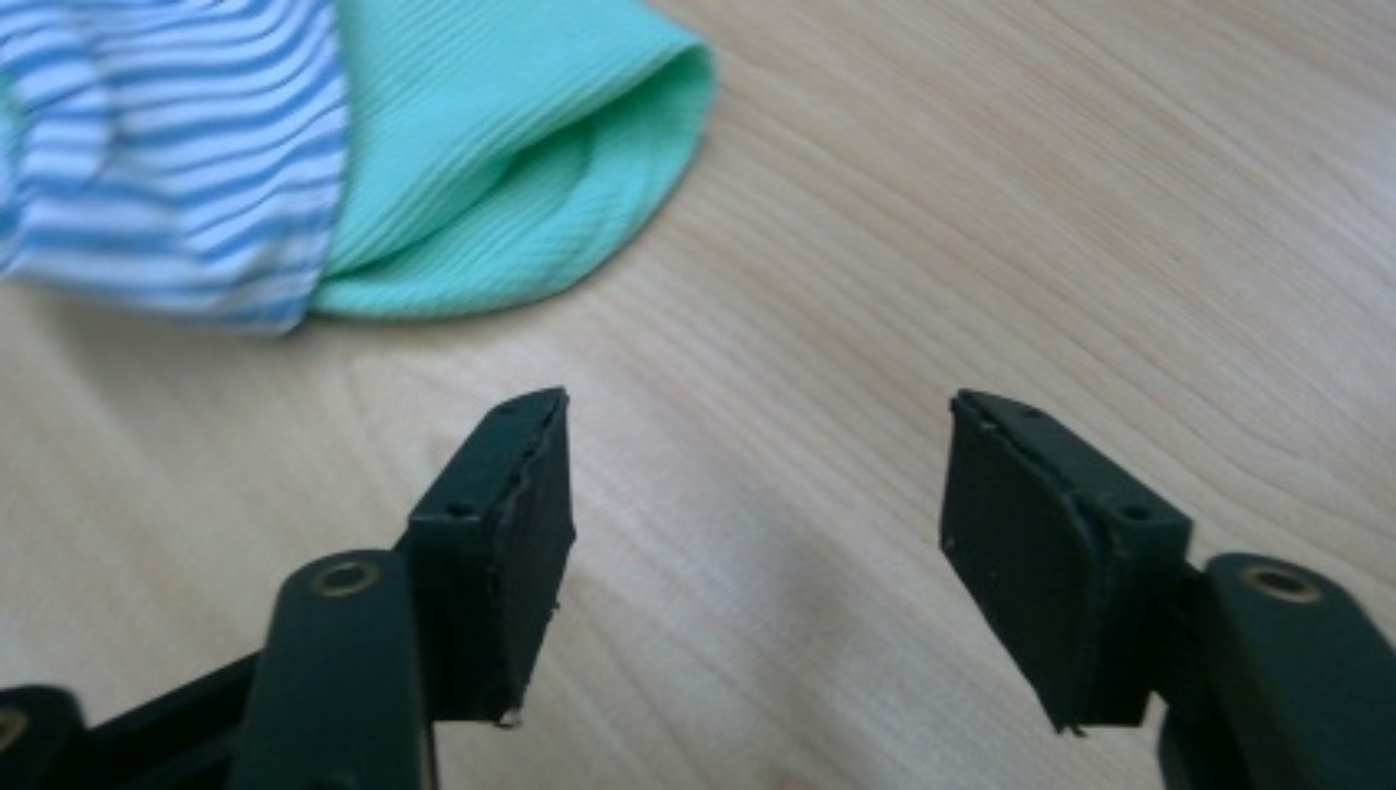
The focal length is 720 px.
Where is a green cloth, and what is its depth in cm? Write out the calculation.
Position in the image: (531, 103)
Opposite edges: (350, 159), (689, 159)
Apparent size = 689 - 350 = 339 px
Actual size ≈ 7.7 cm
Distance from the camera = focal length × actual size / apparent size = 720 × 7.7 / 339 = 16.4 cm
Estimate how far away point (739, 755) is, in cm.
12.3
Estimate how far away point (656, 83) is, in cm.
17.2
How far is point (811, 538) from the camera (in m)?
0.14
